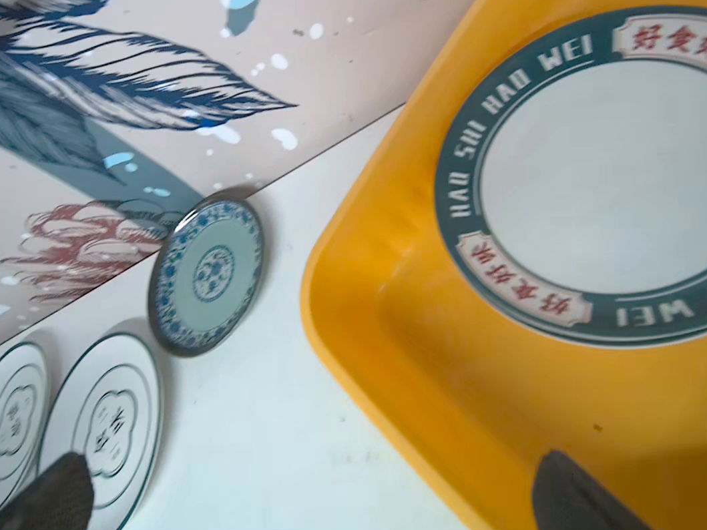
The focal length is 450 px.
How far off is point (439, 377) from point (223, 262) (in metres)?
0.232

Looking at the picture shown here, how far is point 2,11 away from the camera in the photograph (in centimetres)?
27.3

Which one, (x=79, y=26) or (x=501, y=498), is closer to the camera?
(x=501, y=498)

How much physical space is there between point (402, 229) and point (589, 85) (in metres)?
0.138

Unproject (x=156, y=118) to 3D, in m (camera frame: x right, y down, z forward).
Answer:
(-0.173, -0.121, 0.371)

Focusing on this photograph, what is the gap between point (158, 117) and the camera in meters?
0.371

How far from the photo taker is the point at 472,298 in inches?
11.86

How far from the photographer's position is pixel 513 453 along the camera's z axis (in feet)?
0.872

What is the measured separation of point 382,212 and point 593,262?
0.123 metres

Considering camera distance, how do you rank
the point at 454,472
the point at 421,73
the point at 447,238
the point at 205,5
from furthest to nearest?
the point at 421,73 → the point at 205,5 → the point at 447,238 → the point at 454,472

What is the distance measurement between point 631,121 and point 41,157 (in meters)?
0.455

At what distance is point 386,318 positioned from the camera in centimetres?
32.0

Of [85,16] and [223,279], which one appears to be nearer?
[85,16]

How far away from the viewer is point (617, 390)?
0.255m

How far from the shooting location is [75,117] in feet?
1.161

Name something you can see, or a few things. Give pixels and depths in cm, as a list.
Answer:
- plastic bin [437,412]: 27.5 cm
- plate [631,177]: 24.1 cm

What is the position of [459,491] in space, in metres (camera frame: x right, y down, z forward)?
(0.045, 0.091, 0.212)

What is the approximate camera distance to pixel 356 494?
0.306m
